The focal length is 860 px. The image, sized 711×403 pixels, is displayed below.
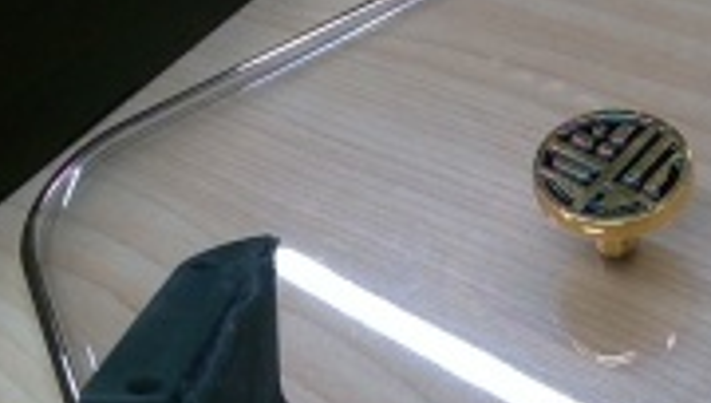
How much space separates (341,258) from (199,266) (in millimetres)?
124

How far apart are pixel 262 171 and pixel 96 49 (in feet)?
0.224

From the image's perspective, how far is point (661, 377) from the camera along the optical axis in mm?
171

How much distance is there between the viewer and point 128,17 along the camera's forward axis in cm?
27.4

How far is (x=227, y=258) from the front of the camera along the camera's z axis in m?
0.095

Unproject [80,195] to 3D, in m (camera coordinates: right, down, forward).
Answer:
(-0.079, -0.001, 0.259)

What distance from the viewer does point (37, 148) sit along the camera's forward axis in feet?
0.875

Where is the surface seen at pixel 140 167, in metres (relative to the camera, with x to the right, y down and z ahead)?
(-0.062, -0.010, 0.260)

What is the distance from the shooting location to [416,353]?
0.191 meters

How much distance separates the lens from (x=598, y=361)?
177 millimetres

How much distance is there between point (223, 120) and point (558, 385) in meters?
0.136

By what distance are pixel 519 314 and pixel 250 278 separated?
0.368ft

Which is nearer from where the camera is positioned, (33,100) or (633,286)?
(633,286)

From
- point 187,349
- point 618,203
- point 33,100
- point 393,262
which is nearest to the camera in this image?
point 187,349

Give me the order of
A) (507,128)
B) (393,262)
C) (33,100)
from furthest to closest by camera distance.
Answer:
1. (33,100)
2. (507,128)
3. (393,262)

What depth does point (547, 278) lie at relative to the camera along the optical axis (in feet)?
0.639

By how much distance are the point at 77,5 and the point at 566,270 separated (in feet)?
0.529

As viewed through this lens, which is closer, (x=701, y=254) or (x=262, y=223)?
(x=701, y=254)

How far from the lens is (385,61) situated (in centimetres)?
26.4

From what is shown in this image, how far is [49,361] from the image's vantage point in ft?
0.716

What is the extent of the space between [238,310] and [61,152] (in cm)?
20.7

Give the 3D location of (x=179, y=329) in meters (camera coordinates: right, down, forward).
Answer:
(-0.016, 0.012, 0.079)

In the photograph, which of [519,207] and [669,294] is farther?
[519,207]
